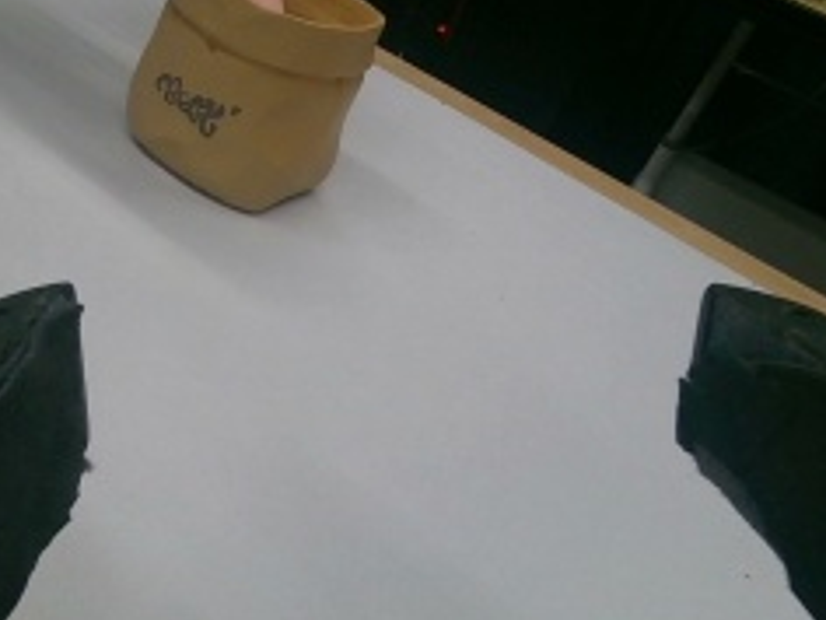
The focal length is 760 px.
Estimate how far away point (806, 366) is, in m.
0.08
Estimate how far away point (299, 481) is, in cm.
19.4
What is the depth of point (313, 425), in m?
0.21
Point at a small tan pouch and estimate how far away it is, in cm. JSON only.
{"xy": [246, 78], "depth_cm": 26.1}
